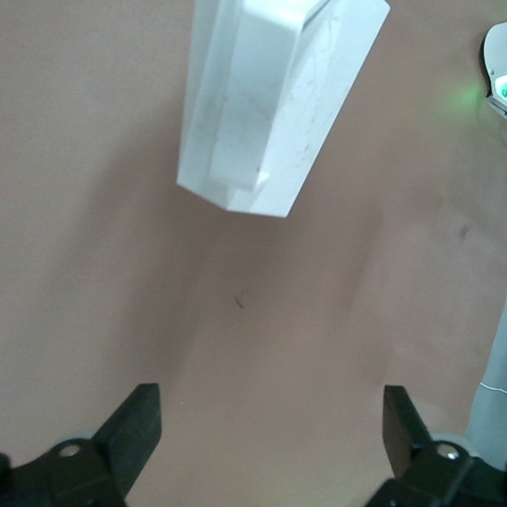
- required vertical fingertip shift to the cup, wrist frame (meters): up: 0.13
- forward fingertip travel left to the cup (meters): 0.04
